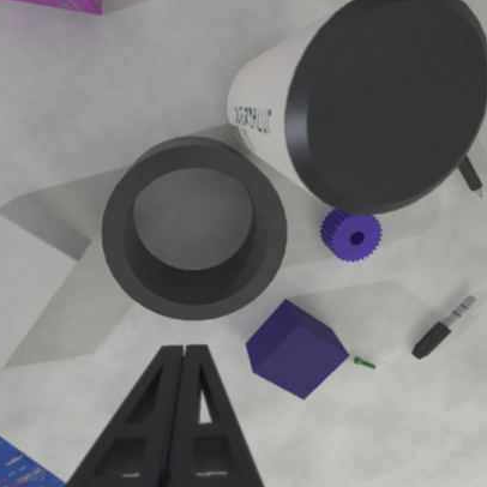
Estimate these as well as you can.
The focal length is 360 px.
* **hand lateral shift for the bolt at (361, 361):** right: 12 cm
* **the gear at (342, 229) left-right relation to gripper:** right
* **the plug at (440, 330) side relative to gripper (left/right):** right
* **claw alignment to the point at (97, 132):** left: 6 cm, up: 5 cm
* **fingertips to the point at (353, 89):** right: 4 cm, up: 6 cm, forward: 2 cm
